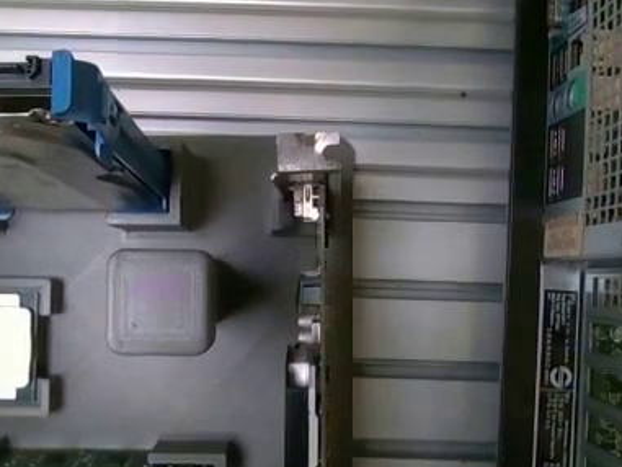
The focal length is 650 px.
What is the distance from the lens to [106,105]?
0.569 ft

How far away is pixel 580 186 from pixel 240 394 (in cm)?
17.7

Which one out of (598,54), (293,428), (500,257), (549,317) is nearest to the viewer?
(293,428)

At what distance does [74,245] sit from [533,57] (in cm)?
23.7

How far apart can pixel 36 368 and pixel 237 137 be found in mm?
145

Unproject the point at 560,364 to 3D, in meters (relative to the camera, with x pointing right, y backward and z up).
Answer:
(0.114, -0.299, -0.061)

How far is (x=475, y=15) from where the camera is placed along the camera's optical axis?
329 millimetres

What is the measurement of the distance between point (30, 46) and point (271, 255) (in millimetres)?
163

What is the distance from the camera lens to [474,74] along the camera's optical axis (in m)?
0.33

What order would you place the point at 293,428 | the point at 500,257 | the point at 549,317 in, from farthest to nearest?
the point at 500,257 → the point at 549,317 → the point at 293,428

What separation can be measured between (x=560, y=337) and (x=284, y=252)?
13.4 cm

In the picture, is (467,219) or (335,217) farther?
(467,219)

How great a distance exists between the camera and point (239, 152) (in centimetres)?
31.4

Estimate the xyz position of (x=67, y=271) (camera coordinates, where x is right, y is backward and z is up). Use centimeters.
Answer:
(-11.8, -30.4, -1.9)

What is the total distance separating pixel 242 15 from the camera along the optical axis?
325 mm

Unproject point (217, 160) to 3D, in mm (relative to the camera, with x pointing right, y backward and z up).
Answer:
(-46, -313, 35)

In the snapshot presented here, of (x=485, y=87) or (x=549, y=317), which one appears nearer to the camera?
(x=549, y=317)

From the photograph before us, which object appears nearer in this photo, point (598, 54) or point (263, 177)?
point (598, 54)

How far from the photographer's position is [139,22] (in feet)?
1.06

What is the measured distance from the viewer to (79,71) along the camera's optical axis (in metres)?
0.16

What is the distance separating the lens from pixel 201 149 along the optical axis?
1.027ft

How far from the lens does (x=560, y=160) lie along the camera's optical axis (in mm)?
292

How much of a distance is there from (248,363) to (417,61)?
171 millimetres
